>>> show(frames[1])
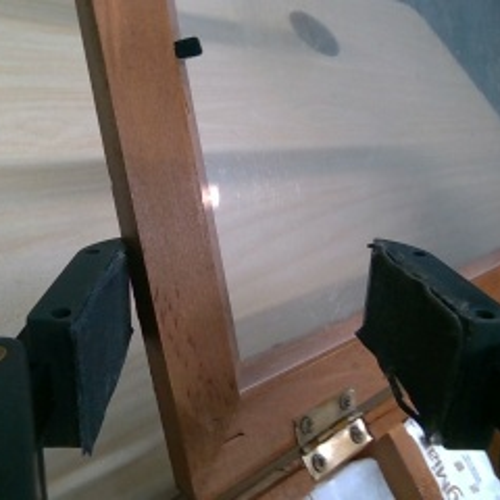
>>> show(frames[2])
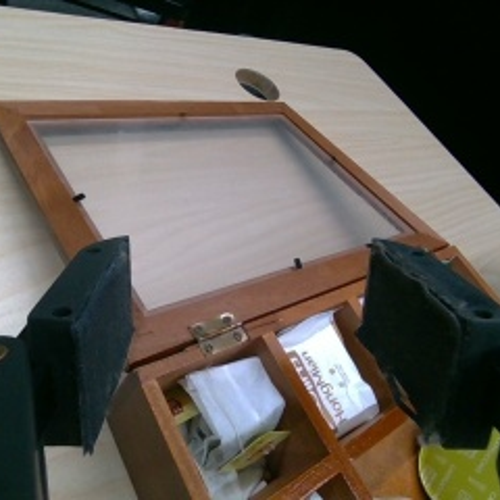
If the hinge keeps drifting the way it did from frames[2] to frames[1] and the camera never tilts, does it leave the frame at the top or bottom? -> bottom
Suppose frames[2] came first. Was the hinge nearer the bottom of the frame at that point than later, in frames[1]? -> no
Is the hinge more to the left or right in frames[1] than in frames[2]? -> right
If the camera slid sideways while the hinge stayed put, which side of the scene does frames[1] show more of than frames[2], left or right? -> left
